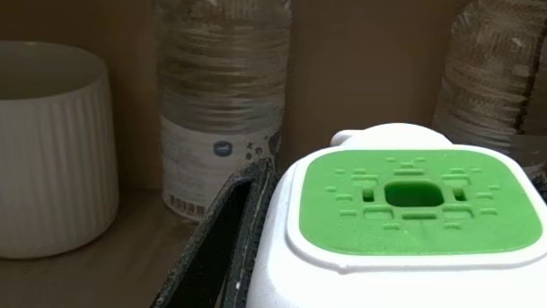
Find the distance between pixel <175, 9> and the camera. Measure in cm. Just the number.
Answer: 31.7
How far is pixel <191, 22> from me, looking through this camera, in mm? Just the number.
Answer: 315
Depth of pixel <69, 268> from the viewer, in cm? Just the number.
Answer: 33.3
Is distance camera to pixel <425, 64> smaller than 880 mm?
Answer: yes
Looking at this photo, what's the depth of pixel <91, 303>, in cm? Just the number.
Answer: 30.8
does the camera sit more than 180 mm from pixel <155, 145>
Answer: yes
